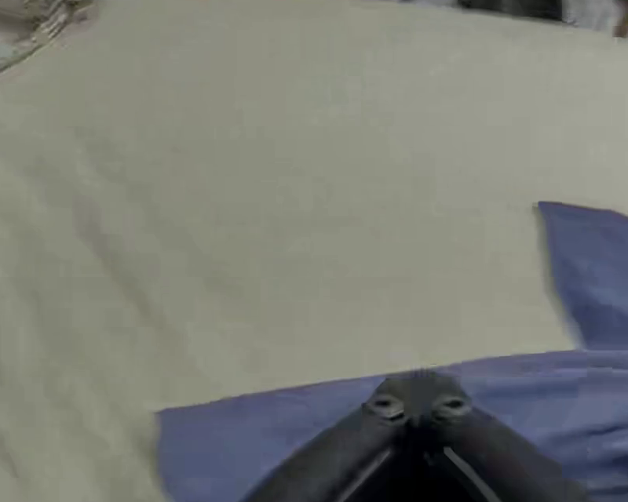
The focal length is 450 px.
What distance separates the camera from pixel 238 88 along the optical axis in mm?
464

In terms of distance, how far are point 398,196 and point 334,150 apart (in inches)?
3.05

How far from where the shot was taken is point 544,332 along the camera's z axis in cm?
26.6

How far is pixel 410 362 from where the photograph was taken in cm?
25.6

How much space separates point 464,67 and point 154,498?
577 mm

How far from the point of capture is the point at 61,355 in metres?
0.249

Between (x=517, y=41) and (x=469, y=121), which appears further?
(x=517, y=41)

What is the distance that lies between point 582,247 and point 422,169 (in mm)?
153

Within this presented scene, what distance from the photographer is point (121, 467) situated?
21.1 centimetres

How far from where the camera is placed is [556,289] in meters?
0.286

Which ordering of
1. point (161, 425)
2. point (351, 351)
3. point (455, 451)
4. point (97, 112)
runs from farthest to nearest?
point (97, 112)
point (351, 351)
point (161, 425)
point (455, 451)

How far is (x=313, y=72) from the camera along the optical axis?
19.68 inches

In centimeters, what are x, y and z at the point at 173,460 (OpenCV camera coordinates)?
(-7.6, 10.9, 21.5)

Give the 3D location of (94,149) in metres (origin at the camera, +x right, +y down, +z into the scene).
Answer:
(-0.205, -0.084, 0.380)

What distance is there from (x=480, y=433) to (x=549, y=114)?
0.496 metres

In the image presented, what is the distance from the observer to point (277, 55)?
20.93 inches

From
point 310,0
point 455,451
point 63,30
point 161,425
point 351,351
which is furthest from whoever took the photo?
point 310,0

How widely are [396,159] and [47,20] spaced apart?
560mm

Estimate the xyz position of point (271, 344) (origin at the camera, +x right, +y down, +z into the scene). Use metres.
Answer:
(-0.026, 0.055, 0.263)

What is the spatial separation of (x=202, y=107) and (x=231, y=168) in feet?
0.356

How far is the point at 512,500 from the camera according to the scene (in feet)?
0.212

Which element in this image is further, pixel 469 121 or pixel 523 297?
pixel 469 121
